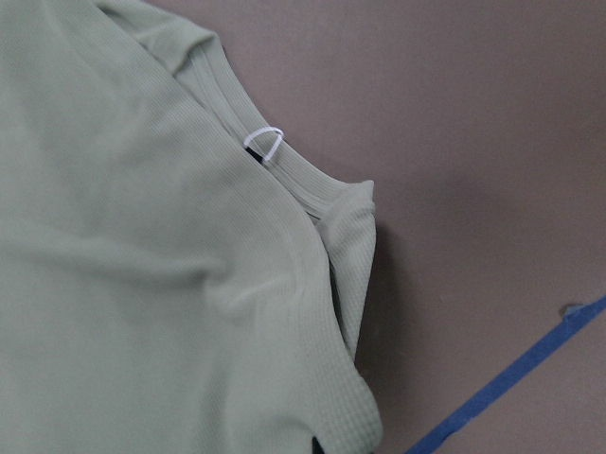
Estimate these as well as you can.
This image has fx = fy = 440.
Measured in 3D, the distance from the surface at [153, 323] to the surface at [427, 173] is twenty-one centimetres.
Seen from the camera, the surface at [307, 262] lies at a depth of twenty-seven centimetres.
In this image, the depth of the surface at [427, 173] is roughly twenty-seven centimetres.
The surface at [153, 323] is more remote from the camera than the surface at [355, 250] by five centimetres.
Looking through the camera, the surface at [152, 218] is about thirty centimetres away.
The range from the camera to the surface at [447, 167] is twenty-seven centimetres.
